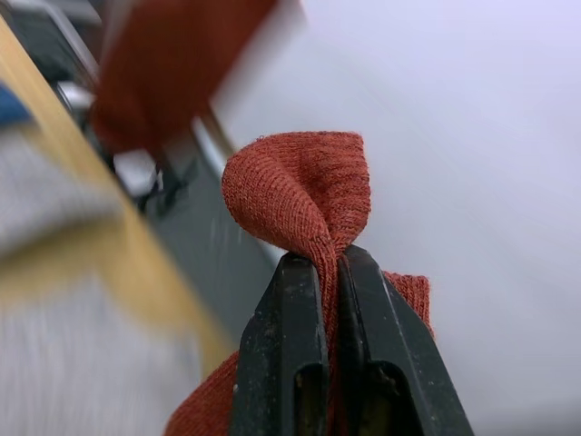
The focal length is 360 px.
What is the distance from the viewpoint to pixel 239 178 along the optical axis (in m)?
0.10

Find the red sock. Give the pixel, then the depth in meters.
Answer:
(304, 194), 0.100 meters

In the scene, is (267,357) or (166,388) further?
(166,388)

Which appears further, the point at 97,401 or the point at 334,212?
the point at 97,401

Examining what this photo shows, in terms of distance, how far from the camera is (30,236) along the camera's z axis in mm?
187

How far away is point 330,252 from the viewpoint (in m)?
0.08

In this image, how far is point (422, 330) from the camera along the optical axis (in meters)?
0.07

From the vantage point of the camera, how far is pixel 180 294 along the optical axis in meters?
0.22

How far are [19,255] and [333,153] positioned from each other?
176 millimetres

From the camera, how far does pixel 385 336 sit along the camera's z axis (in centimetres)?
6.3

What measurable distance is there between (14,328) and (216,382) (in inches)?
5.52

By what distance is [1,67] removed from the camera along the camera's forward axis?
24.8 cm

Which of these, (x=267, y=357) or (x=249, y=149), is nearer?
(x=267, y=357)

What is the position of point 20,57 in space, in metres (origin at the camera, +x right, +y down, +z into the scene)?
(-0.207, -0.121, 0.267)

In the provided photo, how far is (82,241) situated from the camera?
20.7cm

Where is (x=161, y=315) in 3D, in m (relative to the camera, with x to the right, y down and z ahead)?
(-0.076, 0.059, 0.207)

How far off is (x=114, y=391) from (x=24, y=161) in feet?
0.48

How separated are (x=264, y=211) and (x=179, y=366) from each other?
0.14m
